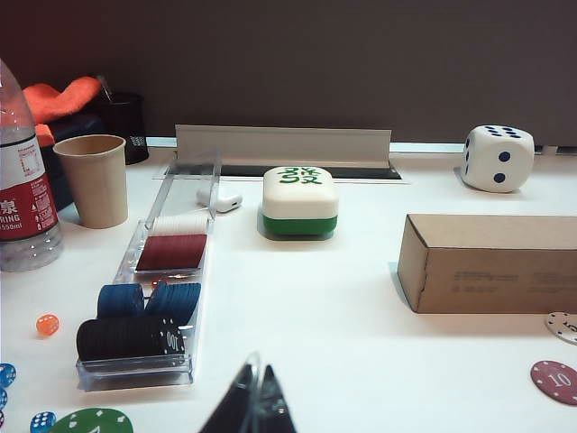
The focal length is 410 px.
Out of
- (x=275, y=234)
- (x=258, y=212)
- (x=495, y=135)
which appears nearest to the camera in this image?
(x=275, y=234)

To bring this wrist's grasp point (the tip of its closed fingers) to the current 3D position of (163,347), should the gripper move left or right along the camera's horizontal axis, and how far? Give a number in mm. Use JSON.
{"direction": "left", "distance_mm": 81}

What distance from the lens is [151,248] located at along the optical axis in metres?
0.38

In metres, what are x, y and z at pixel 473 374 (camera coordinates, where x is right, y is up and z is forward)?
(0.131, -0.116, 0.304)

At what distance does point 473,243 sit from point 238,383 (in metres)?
0.22

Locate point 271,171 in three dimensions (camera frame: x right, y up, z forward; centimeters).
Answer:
(-3.0, 5.6, 49.8)

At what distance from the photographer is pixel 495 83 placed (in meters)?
0.70

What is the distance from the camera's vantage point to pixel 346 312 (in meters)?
0.36

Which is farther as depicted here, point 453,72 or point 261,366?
point 453,72

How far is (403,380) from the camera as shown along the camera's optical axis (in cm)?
29.9

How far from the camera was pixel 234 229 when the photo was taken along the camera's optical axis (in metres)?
0.49

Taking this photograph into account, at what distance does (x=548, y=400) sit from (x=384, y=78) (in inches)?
21.62

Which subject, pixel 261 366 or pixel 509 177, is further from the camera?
pixel 509 177

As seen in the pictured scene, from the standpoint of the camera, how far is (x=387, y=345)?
329mm

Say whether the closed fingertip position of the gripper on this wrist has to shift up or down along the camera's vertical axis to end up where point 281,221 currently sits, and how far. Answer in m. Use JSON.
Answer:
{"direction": "up", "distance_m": 0.034}

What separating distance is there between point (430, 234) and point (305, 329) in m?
0.14

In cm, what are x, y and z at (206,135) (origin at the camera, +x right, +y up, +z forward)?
(-15.5, 14.0, 70.2)

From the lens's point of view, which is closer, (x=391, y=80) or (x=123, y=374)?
(x=123, y=374)

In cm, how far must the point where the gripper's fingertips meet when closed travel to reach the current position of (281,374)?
22.0

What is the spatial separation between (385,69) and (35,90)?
0.56 meters

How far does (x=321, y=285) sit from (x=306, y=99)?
0.42 meters

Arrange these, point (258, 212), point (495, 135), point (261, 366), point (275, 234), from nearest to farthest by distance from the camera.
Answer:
point (261, 366) → point (275, 234) → point (258, 212) → point (495, 135)

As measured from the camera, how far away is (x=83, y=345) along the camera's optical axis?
0.27 metres

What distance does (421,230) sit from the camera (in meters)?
0.36

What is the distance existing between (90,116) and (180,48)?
0.19 meters

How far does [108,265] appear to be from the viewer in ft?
1.37

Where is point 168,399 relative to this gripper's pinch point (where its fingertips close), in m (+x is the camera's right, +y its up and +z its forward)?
(-0.078, -0.086, 0.185)
